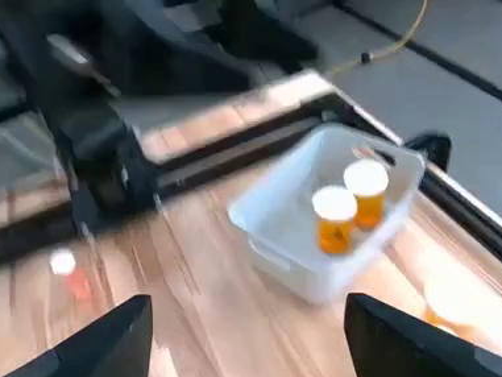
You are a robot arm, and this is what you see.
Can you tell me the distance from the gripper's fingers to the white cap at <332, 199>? 37.7 cm
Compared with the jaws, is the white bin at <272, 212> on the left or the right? Right
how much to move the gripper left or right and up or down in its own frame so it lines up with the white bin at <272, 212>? Right 6.0 cm, then down 9.9 cm
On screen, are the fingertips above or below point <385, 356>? Above
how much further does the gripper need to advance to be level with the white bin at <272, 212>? 40.5 cm
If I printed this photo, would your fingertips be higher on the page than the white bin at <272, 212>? No
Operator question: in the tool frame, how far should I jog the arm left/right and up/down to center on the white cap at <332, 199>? Right 11.8 cm, then down 6.8 cm
